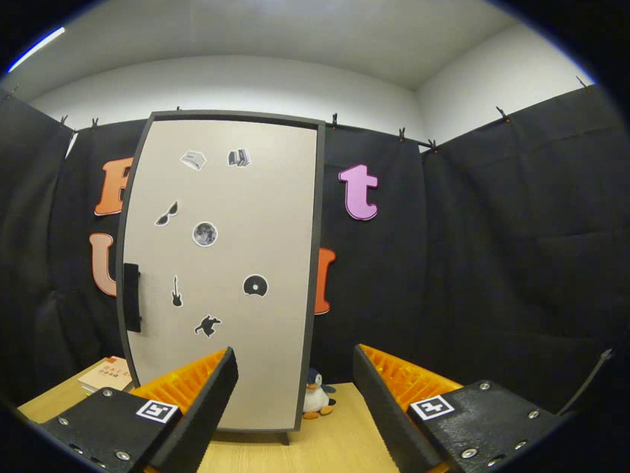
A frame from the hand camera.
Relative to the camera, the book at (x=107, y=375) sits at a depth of 414 millimetres.
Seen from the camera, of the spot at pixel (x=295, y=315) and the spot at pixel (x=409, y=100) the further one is the spot at pixel (x=409, y=100).
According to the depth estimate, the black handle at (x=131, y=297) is 272 millimetres from the camera.
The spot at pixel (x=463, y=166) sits 932 millimetres from the camera.
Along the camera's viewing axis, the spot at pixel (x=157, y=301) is 292 millimetres out.
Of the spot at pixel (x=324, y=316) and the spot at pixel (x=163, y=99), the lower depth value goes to the spot at pixel (x=324, y=316).
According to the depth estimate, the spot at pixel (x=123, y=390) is 386 millimetres from the camera.
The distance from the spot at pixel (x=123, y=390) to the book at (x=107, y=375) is 100 millimetres.
